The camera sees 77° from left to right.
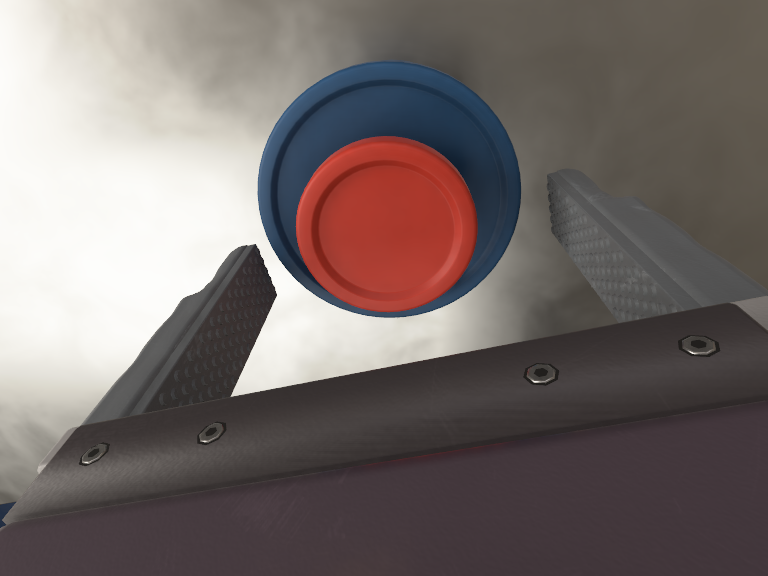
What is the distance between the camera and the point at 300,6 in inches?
9.74

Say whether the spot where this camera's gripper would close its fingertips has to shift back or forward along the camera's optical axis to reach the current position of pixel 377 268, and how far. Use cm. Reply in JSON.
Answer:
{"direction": "back", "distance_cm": 2.9}

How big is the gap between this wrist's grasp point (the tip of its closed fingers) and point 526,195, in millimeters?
138

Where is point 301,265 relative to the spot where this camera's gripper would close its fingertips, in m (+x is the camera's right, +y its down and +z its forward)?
(-0.039, 0.010, 0.000)

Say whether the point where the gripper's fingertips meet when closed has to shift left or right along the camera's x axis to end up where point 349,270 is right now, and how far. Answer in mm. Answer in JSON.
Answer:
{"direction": "left", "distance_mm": 18}

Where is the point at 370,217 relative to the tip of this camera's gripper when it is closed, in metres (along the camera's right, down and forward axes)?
(-0.011, -0.003, -0.037)

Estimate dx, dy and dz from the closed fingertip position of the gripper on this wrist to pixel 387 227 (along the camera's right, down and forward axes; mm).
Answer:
(-6, 0, -36)

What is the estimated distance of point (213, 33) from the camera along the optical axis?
254 millimetres

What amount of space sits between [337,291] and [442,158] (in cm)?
5.4

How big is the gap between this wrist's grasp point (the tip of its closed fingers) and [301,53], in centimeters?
13.9

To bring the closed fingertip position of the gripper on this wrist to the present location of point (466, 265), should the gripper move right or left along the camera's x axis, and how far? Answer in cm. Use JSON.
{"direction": "right", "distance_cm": 1.9}

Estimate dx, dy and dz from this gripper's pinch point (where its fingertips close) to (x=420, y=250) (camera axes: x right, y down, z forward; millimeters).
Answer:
(5, 7, -33)

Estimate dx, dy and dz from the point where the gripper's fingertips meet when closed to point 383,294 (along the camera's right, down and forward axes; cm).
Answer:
(-0.7, 2.1, -2.5)

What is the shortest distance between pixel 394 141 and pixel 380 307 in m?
0.05

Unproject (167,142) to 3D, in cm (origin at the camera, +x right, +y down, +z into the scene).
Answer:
(-12.7, -8.6, 28.2)

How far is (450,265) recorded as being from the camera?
0.501ft

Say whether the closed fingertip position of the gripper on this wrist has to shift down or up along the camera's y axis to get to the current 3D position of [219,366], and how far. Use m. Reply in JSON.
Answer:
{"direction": "down", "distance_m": 0.042}

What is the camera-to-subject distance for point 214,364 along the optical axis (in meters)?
0.14

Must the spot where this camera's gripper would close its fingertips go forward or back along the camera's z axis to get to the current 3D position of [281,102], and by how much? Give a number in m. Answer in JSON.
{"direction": "forward", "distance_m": 0.085}

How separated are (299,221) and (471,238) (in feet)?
0.17
